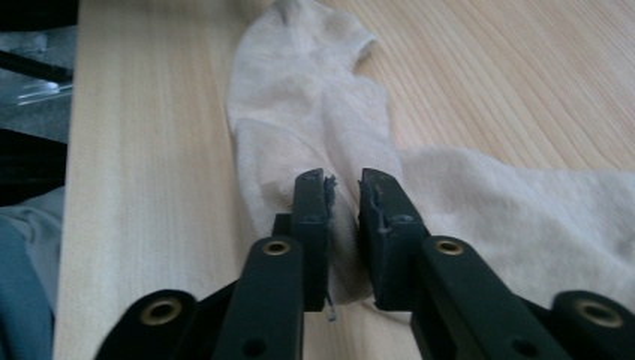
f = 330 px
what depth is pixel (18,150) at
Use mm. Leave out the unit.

209

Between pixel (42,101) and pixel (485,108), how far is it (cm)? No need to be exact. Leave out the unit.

125

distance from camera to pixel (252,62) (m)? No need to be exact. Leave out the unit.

0.18

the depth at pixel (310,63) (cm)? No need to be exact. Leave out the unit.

17

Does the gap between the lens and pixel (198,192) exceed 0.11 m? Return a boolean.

true

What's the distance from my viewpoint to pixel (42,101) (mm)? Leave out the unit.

989

